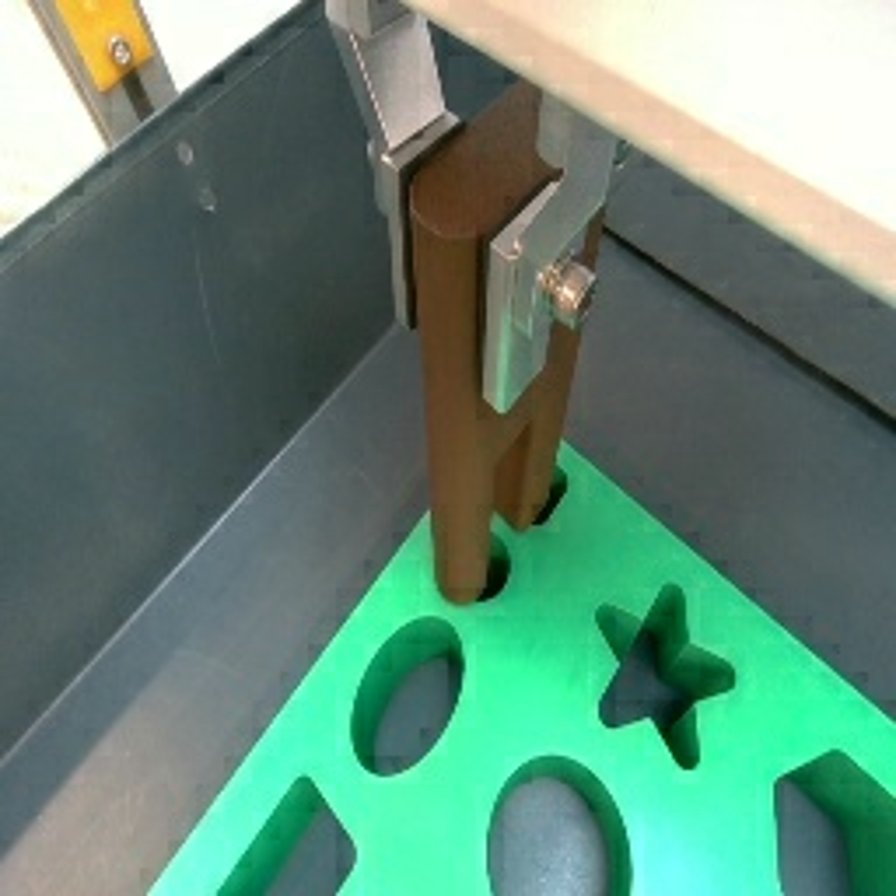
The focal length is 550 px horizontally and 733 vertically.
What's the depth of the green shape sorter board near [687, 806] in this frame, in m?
0.200 metres
